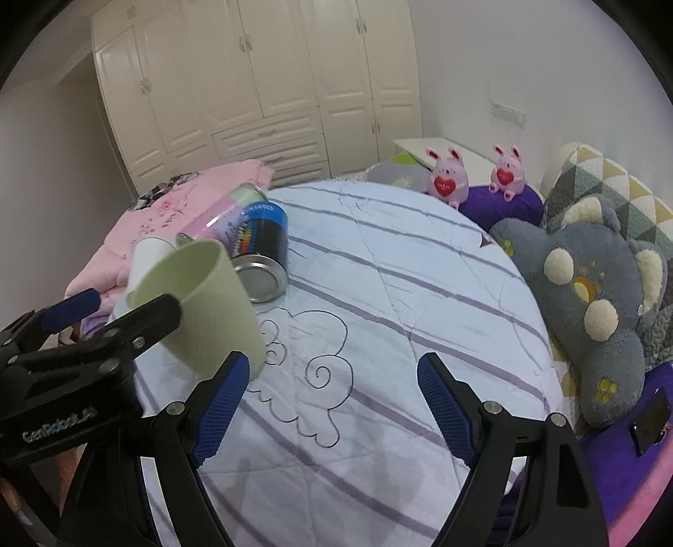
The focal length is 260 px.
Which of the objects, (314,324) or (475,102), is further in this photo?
(475,102)

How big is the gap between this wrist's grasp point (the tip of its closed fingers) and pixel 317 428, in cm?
7.1

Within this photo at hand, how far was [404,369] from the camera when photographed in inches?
7.30

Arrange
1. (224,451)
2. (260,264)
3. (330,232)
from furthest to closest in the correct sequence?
(330,232) → (260,264) → (224,451)

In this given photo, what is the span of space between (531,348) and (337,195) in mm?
348

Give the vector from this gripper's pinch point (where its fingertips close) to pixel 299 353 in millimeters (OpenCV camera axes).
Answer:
(-28, 17, 82)

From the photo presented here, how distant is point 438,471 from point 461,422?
0.10 meters

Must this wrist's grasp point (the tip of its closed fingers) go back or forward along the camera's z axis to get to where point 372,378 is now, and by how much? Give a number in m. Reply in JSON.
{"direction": "forward", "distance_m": 0.055}

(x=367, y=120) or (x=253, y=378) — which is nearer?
(x=253, y=378)

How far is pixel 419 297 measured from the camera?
23.2cm

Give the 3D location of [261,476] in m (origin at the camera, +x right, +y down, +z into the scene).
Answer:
(-0.048, 0.129, 0.139)

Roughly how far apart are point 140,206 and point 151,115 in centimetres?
85.3

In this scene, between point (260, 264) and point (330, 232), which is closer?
point (260, 264)

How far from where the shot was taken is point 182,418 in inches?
2.53

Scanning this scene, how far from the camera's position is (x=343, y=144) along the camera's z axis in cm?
172.9

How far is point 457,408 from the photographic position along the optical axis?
73 millimetres

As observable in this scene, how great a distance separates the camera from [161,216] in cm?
93.3

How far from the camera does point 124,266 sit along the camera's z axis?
704 mm

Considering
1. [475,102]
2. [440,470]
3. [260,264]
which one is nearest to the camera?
[440,470]

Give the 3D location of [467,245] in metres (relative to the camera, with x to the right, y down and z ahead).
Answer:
(0.161, -0.051, 0.275)

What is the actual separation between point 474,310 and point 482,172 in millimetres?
1143

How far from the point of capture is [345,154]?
70.39 inches

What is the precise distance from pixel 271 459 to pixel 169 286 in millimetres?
149

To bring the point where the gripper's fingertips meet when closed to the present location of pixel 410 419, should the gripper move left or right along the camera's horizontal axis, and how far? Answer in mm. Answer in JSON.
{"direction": "right", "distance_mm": 53}

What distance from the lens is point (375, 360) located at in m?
0.20

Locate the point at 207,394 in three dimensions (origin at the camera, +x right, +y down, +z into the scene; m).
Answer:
(-0.044, 0.037, 0.078)

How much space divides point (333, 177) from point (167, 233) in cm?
142.4
